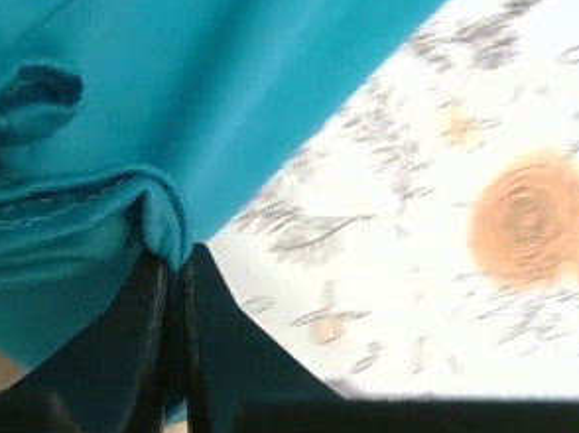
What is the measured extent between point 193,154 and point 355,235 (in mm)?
64

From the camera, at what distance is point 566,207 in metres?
0.273

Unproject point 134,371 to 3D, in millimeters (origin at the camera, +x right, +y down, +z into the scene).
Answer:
(-17, 17, 87)

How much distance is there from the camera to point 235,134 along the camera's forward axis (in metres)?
0.219

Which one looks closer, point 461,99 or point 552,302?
point 461,99

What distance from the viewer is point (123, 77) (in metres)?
0.209

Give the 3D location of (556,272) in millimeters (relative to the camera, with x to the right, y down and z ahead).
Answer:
(89, 18, 278)

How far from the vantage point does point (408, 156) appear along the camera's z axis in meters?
0.251

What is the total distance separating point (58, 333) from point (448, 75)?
0.466 feet

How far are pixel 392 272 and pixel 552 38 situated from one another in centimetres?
9.1

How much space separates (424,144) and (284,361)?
0.169 meters

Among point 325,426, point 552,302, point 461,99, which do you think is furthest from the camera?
point 552,302

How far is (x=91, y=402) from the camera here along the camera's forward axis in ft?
0.250

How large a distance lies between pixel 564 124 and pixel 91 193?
0.177 m

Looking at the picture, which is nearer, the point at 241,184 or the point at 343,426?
the point at 343,426

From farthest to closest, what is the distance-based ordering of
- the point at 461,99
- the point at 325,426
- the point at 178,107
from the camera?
the point at 461,99 > the point at 178,107 > the point at 325,426

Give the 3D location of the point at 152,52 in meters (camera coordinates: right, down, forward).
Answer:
(-0.038, -0.046, 0.209)

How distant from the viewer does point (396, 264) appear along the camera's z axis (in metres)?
0.258

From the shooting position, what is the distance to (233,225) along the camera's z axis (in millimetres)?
237

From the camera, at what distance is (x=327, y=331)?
0.256 meters

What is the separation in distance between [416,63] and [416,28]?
0.45 inches

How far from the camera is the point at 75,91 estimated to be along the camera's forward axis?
0.640 feet

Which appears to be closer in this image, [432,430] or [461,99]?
[432,430]
